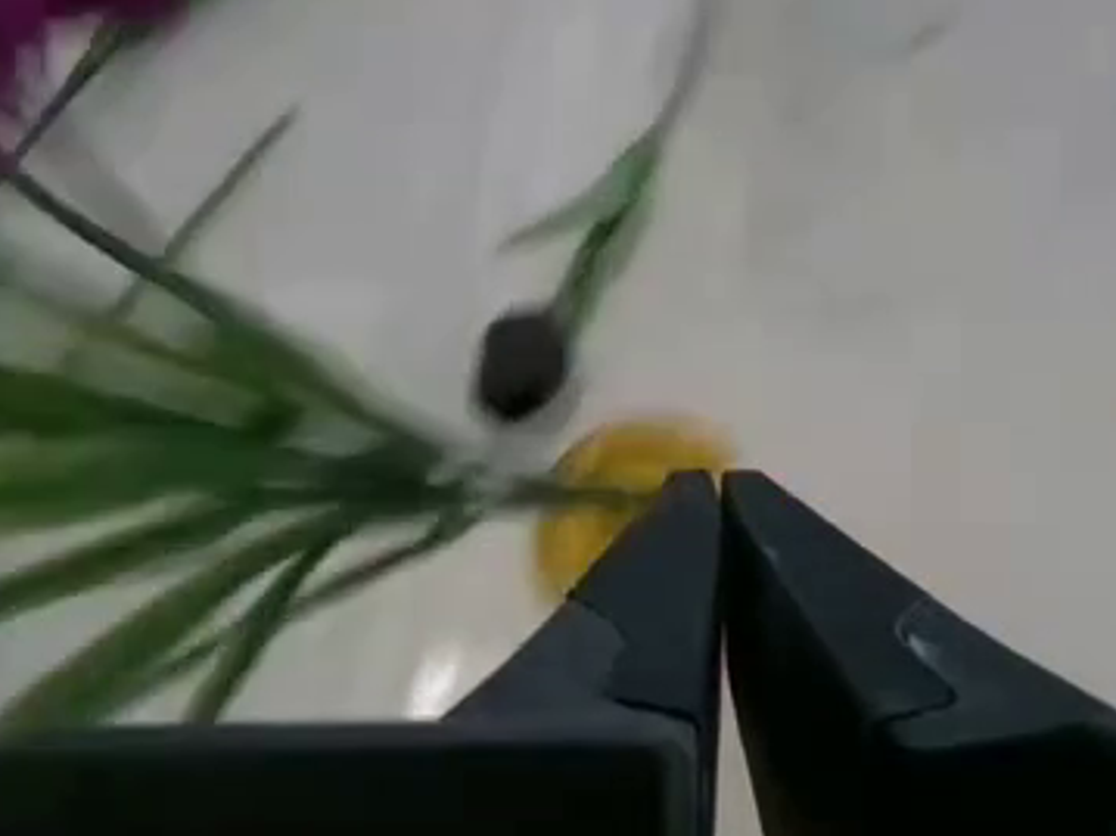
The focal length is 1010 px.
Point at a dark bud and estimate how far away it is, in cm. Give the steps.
Location: (526, 346)
Opposite edges: (522, 312), (522, 418)
Size in pixels = 418 − 312 = 106 px
True size ≈ 4.1 cm
Depth = focal length × true size / size in pixels = 1010 × 4.1 / 106 = 39.1 cm
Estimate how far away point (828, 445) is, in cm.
38.5
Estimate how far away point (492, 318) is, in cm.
41.3
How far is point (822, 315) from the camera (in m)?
0.41
